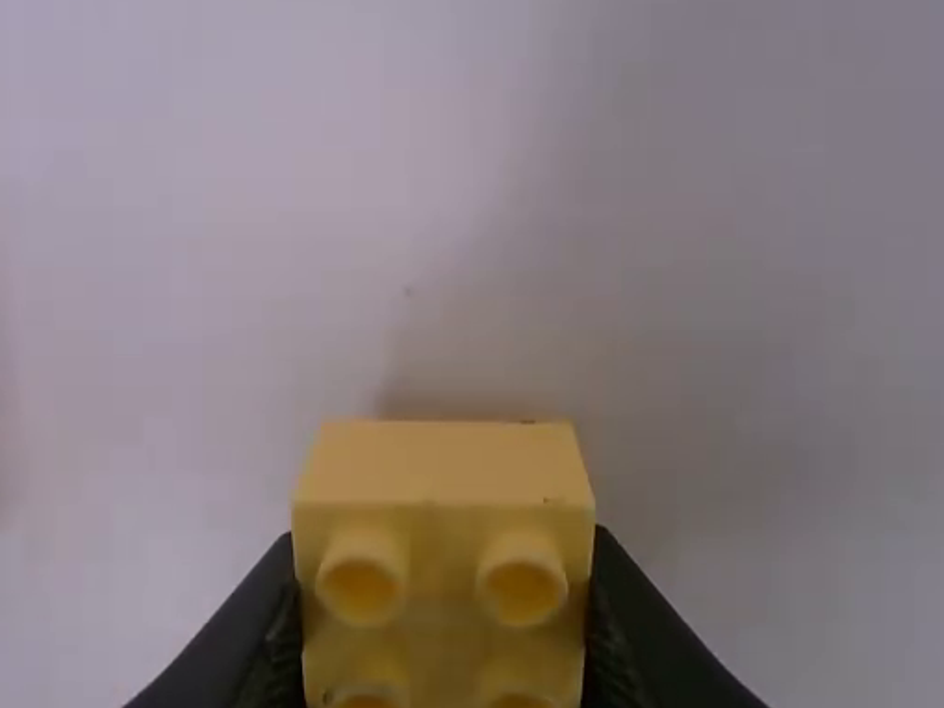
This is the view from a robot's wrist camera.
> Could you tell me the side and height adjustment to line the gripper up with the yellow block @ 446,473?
0.0 cm left and 2.1 cm up, roughly.
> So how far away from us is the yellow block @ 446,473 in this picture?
Its depth is about 8.1 cm.
